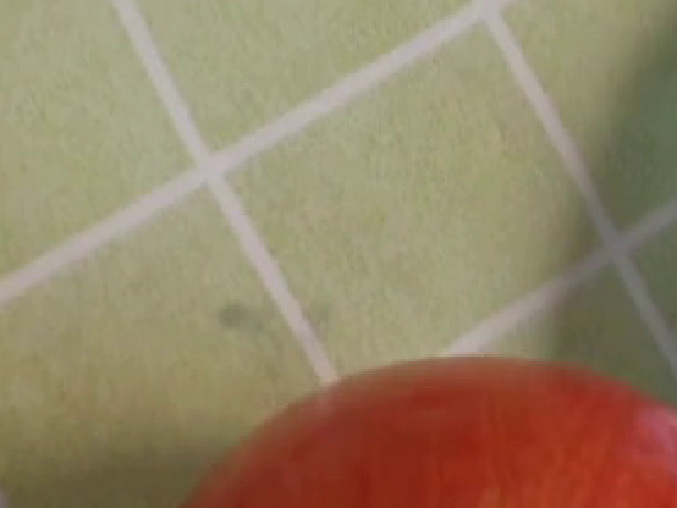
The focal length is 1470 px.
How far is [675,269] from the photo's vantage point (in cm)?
22.5

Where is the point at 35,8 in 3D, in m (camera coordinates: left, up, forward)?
(0.041, 0.033, 0.201)

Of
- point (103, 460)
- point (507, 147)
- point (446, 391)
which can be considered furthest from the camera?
point (507, 147)

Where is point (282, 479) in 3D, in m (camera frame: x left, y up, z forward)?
(0.006, -0.023, 0.147)

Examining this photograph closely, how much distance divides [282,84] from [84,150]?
0.098 ft

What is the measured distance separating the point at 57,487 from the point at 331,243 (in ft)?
0.169

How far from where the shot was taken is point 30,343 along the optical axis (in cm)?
19.5

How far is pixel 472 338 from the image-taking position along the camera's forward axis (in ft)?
0.702

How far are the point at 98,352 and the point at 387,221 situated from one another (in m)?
0.046

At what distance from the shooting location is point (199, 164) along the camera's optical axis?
0.205 m

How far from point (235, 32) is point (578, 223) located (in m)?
0.057

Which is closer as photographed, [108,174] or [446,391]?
[446,391]

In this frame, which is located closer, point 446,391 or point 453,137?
point 446,391

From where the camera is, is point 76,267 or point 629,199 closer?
point 76,267

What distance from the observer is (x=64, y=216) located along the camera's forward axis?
199 millimetres

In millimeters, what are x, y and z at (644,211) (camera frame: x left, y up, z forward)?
(-45, 6, 224)

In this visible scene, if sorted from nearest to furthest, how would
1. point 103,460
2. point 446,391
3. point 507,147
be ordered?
point 446,391 → point 103,460 → point 507,147

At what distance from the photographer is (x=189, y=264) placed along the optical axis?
7.98 inches

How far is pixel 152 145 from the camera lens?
0.668ft

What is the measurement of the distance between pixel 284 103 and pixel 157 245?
27mm

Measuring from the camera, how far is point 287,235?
0.208 meters

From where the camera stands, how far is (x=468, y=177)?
21.7cm

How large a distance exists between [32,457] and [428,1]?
0.284 feet
